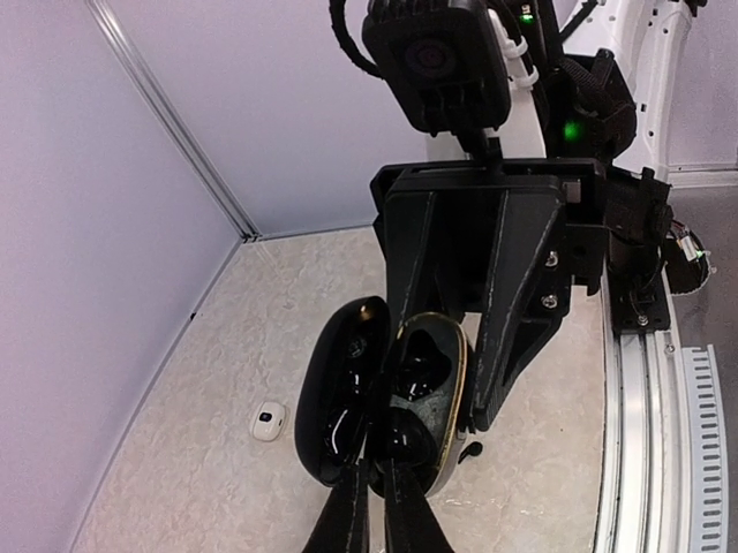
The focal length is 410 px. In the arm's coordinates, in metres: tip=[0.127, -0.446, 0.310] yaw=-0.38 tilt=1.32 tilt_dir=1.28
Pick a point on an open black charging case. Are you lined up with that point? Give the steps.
Open black charging case: at (432, 381)
Where the gripper would land if lowered vertically: below the picture
Offset right in the picture ≈ 0.017 m
Offset up in the picture ≈ 0.024 m
Picture right, in the arm's axes = (cos(yaw), sin(yaw)) = (cos(-0.38), sin(-0.38)) = (0.929, -0.371)
Picture up, in the arm's axes = (-sin(yaw), cos(yaw)) = (0.371, 0.929)
Move = offset right · picture right + offset up · picture up = 0.017 · (0.929, -0.371) + 0.024 · (0.371, 0.929) = (0.025, 0.016) m
New position = tip + move = (0.127, -0.446) + (0.025, 0.016) = (0.152, -0.430) m
Length of the move = √(0.025² + 0.016²) = 0.030 m
Lined up (within 0.02 m)? 0.030 ≥ 0.02, so no
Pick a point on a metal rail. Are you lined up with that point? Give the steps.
Metal rail: at (646, 438)
Where the gripper would land if lowered vertically: below the picture
Offset right in the picture ≈ 0.162 m
Offset up in the picture ≈ 0.086 m
Picture right, in the arm's axes = (cos(yaw), sin(yaw)) = (cos(-0.38), sin(-0.38)) = (0.929, -0.371)
Picture up, in the arm's axes = (-sin(yaw), cos(yaw)) = (0.371, 0.929)
Move = offset right · picture right + offset up · picture up = 0.162 · (0.929, -0.371) + 0.086 · (0.371, 0.929) = (0.182, 0.020) m
New position = tip + move = (0.127, -0.446) + (0.182, 0.020) = (0.309, -0.426) m
Length of the move = √(0.182² + 0.020²) = 0.183 m
Lined up (within 0.02 m)? 0.183 ≥ 0.02, so no
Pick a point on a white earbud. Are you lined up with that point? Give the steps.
White earbud: at (268, 423)
Where the gripper would land if lowered vertically: below the picture
Offset right in the picture ≈ -0.248 m
Offset up in the picture ≈ 0.201 m
Picture right, in the arm's axes = (cos(yaw), sin(yaw)) = (cos(-0.38), sin(-0.38)) = (0.929, -0.371)
Picture up, in the arm's axes = (-sin(yaw), cos(yaw)) = (0.371, 0.929)
Move = offset right · picture right + offset up · picture up = -0.248 · (0.929, -0.371) + 0.201 · (0.371, 0.929) = (-0.156, 0.279) m
New position = tip + move = (0.127, -0.446) + (-0.156, 0.279) = (-0.029, -0.167) m
Length of the move = √((-0.156)² + 0.279²) = 0.320 m
Lined up (within 0.02 m)? 0.320 ≥ 0.02, so no
